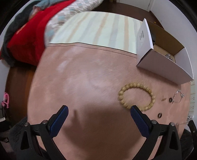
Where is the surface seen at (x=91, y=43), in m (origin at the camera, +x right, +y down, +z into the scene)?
(-0.018, -0.092, 0.178)

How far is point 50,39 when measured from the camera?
8.42 inches

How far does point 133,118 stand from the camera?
0.09 m

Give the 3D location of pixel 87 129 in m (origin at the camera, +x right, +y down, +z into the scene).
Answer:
(-0.022, 0.097, 0.127)

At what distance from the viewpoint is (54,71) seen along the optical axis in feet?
0.53

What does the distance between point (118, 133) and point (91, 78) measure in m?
0.13

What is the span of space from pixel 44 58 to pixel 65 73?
9.6 centimetres

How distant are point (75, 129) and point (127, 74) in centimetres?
15.9

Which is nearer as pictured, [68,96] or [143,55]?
[143,55]

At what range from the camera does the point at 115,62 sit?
0.532ft

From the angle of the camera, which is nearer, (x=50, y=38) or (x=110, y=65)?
(x=110, y=65)

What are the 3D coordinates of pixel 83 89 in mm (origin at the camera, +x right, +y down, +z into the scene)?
(-29, 18, 149)

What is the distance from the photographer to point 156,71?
5.59 inches

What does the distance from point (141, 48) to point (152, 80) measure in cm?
7.9

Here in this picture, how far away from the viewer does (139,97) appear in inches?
5.52

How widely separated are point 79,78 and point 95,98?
2.01 inches

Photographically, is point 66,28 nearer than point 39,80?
No

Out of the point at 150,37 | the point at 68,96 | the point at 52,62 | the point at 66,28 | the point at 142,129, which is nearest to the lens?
the point at 142,129

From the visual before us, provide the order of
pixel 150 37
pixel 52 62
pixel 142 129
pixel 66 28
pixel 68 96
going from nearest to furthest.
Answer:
pixel 142 129 → pixel 150 37 → pixel 68 96 → pixel 52 62 → pixel 66 28

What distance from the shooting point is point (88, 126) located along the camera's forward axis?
128 millimetres

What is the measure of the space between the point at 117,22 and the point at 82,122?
1.039 feet

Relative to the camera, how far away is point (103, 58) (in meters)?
0.17

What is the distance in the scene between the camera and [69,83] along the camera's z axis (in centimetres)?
15.2
